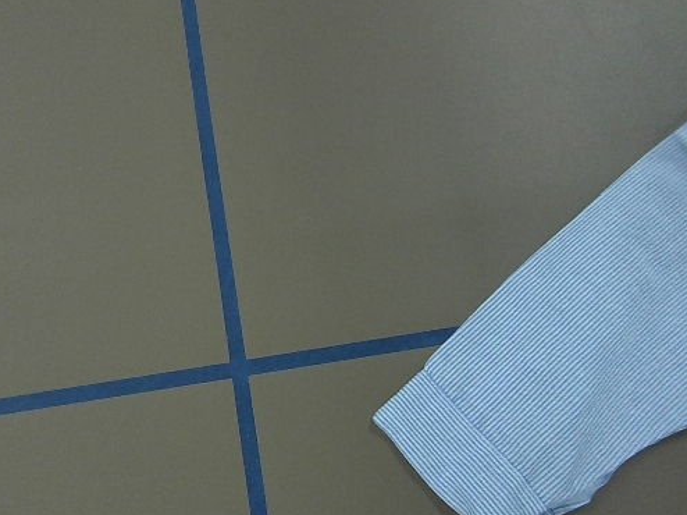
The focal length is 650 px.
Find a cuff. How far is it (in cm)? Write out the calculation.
Location: (452, 455)
Edge pixels: (439, 494), (492, 445)
Size in the image = sqrt((492 - 439)^2 + (494 - 445)^2) = 72 px
Physical size ≈ 4.3 cm
Distance from the camera = focal length * physical size / size in the image = 650 * 4.3 / 72 = 38.8 cm
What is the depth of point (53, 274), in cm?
40.8
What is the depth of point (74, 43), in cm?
44.7
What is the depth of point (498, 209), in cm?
42.7
